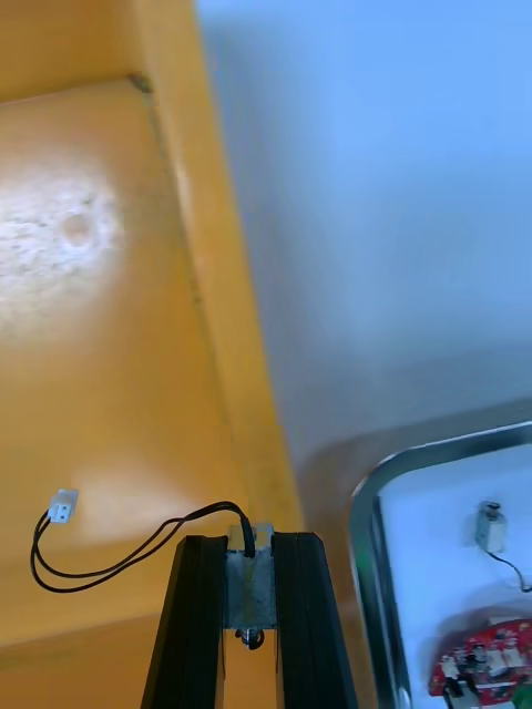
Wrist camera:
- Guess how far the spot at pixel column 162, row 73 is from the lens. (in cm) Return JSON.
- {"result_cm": 12.2}
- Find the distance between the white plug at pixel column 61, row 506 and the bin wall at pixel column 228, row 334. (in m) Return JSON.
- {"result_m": 0.153}
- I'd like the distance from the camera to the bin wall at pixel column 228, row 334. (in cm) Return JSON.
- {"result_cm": 14.1}
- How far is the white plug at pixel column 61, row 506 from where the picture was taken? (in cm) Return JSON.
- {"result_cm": 22.5}
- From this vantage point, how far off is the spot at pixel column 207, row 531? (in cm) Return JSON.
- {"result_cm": 23.6}
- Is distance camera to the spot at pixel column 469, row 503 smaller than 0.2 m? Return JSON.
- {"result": false}
